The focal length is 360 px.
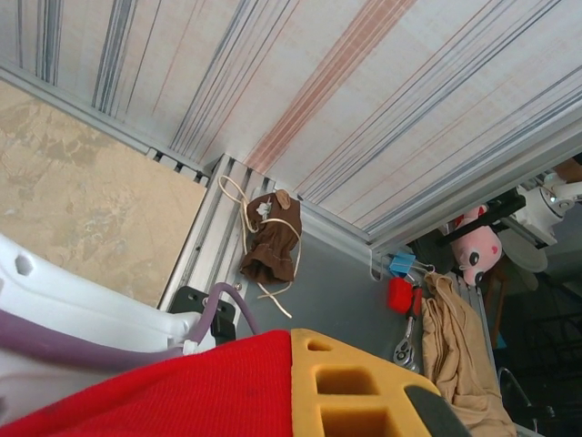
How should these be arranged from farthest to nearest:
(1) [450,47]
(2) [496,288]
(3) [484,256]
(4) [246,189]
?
(2) [496,288] → (3) [484,256] → (4) [246,189] → (1) [450,47]

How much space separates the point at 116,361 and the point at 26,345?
4.0 cm

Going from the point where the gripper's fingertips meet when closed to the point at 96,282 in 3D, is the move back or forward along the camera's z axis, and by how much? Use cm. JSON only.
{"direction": "forward", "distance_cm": 25.6}

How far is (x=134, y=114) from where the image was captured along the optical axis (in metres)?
0.49

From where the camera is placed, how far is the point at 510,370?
2.05 meters

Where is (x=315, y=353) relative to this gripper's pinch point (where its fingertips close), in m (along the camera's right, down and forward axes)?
(0.005, -0.005, -0.017)

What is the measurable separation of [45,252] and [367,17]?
0.39 m

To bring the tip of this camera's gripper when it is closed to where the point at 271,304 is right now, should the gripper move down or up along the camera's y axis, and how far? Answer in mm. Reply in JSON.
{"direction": "down", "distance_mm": 76}

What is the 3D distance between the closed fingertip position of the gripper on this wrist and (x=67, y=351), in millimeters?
69

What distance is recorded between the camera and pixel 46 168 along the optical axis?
0.37 m

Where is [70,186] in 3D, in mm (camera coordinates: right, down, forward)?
(-234, -32, 380)

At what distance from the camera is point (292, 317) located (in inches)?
17.75

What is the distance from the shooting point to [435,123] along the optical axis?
43.0cm

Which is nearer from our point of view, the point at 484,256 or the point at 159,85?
the point at 159,85

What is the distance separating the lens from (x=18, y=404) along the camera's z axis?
0.09 m

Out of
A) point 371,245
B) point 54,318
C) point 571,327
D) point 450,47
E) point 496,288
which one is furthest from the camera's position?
point 571,327

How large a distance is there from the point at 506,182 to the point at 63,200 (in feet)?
1.71

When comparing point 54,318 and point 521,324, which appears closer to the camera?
point 54,318

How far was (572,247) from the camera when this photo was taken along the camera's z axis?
2.58 metres

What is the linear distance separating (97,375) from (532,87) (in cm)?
46.2

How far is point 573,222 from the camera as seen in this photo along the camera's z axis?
239.8 centimetres

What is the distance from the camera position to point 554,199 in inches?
37.30

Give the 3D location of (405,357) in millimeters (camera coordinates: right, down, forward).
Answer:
(166, 199, 498)

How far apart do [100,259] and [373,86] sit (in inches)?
13.85

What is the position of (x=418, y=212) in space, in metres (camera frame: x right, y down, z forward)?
(0.199, -0.005, 0.535)

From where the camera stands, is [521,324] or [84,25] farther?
[521,324]

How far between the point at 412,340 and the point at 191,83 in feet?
1.59
